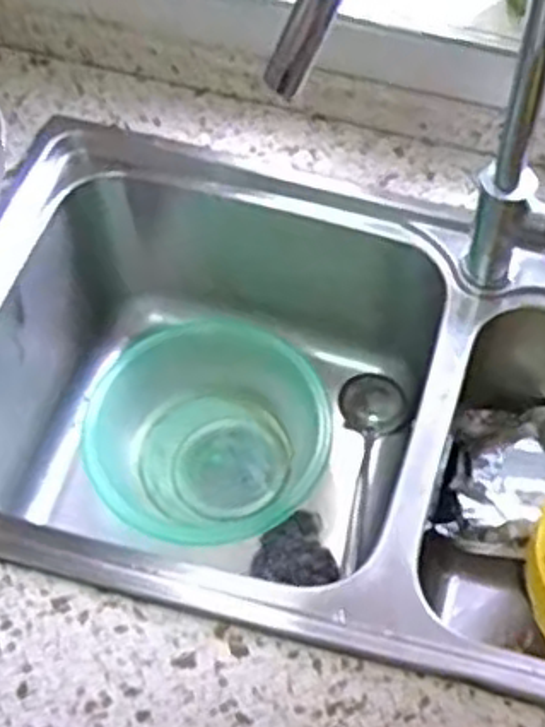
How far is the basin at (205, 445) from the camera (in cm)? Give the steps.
Edge pixels: (80, 431), (332, 431)
Actual span ≈ 24.4 cm
Span in the image = 332 - 80 = 252 px
Focal length ≈ 970 px
Depth = focal length * actual span / span in the image = 970 * 24.4 / 252 = 93.9 cm
